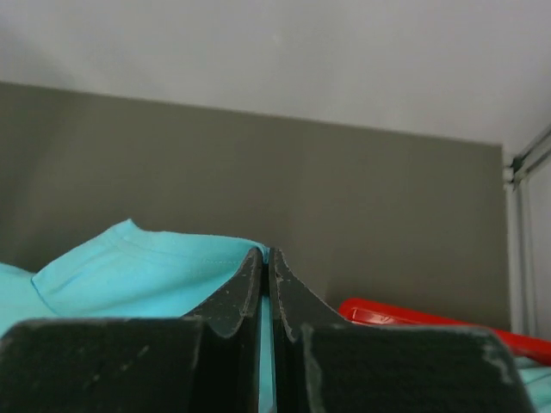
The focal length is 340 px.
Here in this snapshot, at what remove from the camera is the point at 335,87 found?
529 mm

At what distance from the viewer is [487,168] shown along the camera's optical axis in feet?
1.785

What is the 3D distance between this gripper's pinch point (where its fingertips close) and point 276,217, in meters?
0.393

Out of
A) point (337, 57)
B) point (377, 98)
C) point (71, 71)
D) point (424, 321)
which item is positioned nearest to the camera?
point (424, 321)

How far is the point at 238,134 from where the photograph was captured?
0.613 meters

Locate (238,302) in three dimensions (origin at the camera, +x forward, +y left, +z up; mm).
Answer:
(87, 9, -24)

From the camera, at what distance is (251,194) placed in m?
0.562

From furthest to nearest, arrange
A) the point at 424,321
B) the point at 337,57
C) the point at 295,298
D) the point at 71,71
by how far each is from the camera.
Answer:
the point at 71,71
the point at 337,57
the point at 424,321
the point at 295,298

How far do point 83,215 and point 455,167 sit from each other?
0.628m

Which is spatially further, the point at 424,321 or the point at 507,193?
the point at 507,193

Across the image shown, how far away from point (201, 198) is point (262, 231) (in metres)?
0.122

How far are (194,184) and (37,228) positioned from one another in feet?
0.909

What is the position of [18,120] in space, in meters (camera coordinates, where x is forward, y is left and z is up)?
(0.676, 0.521, 0.181)

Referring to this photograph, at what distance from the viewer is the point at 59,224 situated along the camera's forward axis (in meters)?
0.569

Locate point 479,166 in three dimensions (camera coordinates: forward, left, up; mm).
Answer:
(547, -335, 70)

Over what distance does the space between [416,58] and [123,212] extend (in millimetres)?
507

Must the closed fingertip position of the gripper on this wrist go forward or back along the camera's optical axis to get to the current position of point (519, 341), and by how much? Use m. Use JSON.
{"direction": "forward", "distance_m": 0.221}

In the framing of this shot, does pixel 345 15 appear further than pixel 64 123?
No

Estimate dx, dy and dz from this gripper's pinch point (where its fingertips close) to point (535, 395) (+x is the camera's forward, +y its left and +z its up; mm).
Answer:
(208, -282, -178)

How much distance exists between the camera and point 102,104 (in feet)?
2.202

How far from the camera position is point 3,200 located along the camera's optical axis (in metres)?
0.598

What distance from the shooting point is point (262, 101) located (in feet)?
1.965

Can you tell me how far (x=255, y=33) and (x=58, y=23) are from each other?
1.083 ft

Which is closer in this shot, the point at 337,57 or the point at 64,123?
the point at 337,57

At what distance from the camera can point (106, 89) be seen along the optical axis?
668 mm

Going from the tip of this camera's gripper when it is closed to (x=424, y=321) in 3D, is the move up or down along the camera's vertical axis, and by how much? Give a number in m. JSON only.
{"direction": "down", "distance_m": 0.109}

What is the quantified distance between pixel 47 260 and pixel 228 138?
36.1 cm
